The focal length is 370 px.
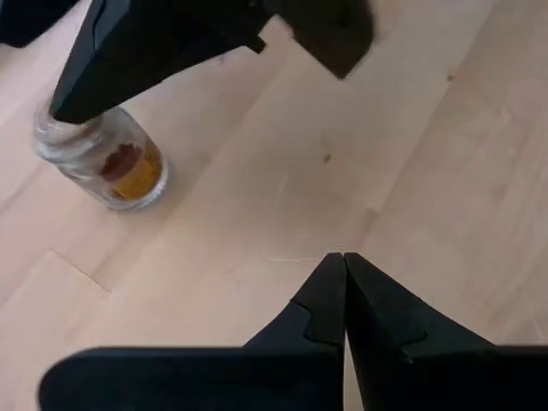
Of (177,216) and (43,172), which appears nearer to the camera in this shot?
(177,216)

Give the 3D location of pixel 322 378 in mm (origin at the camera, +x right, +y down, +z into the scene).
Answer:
(5, 16, 34)

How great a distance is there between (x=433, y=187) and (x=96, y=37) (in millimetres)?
148

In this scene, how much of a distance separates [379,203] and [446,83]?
0.270ft

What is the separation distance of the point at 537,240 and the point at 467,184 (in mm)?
38

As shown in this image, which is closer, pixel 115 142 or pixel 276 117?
pixel 115 142

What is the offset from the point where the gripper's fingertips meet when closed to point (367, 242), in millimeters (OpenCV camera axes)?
(24, -3, 59)

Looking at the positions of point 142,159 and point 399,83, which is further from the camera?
point 399,83

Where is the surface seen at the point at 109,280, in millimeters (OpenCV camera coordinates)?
(-80, 36, 186)

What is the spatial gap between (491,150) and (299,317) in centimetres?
15.7

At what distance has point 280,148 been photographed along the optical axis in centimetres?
19.8

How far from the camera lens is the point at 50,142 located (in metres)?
0.15

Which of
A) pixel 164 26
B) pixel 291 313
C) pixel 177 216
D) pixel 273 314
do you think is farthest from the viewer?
pixel 177 216

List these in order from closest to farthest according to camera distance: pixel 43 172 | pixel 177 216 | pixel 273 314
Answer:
pixel 273 314 < pixel 177 216 < pixel 43 172

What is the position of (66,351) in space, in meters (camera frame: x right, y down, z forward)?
(-0.094, 0.066, 0.175)

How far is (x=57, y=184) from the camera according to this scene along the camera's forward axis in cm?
21.8

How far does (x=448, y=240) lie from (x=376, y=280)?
96mm

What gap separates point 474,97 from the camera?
0.619ft

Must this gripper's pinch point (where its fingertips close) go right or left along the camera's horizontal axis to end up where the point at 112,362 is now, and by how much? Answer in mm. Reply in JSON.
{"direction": "left", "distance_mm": 34}

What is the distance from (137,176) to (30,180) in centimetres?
8.6

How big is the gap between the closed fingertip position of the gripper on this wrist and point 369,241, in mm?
64

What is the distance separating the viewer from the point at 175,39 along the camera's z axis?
130 millimetres

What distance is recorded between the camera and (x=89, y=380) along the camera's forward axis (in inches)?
1.40

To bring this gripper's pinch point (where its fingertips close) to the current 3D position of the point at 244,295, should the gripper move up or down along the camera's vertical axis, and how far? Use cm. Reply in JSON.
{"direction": "down", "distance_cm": 2.0}

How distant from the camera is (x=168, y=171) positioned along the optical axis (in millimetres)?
205

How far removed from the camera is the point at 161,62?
13.5 centimetres

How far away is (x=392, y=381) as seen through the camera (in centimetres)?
5.8
